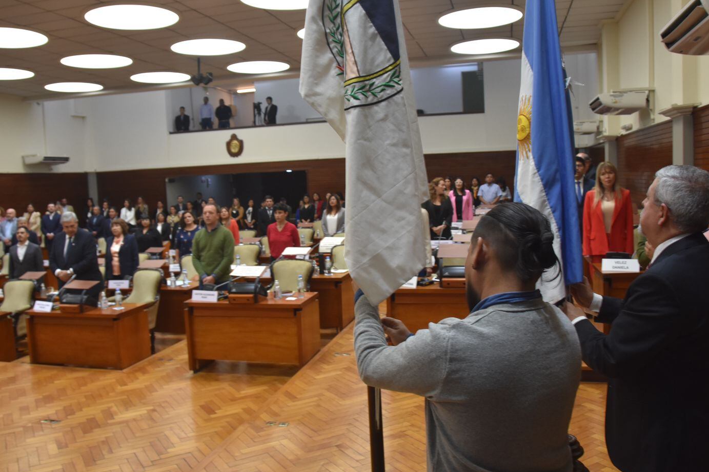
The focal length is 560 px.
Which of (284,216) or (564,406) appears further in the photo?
(284,216)

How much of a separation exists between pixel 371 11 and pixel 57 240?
6.28 meters

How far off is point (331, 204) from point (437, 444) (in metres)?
7.99

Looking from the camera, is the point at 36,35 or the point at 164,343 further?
the point at 36,35

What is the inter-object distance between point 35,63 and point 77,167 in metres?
8.30

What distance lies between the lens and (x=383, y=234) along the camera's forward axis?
1.61m

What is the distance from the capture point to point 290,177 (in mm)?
18461

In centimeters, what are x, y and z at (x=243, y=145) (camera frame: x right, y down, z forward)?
(-353, -286, 1777)

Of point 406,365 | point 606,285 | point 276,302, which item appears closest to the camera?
point 406,365

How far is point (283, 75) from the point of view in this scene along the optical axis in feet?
40.3

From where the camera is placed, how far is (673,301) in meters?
1.51

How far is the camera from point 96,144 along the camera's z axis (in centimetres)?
1880

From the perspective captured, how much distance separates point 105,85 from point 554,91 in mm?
12969

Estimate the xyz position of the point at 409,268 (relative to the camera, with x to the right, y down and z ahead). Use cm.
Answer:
(16, 9, 162)

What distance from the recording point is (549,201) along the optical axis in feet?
6.86

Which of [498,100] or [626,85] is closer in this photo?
[626,85]

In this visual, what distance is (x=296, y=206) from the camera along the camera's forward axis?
729 inches

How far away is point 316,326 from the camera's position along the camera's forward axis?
19.6 feet

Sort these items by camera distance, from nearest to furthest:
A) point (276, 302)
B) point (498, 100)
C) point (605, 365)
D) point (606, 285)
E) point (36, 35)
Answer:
point (605, 365)
point (606, 285)
point (276, 302)
point (36, 35)
point (498, 100)

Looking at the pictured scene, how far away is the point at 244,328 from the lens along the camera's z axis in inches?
222

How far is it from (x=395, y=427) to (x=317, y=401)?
88cm

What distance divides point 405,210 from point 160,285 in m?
5.85

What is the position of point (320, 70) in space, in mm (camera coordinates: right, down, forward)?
(-104, -509, 1733)
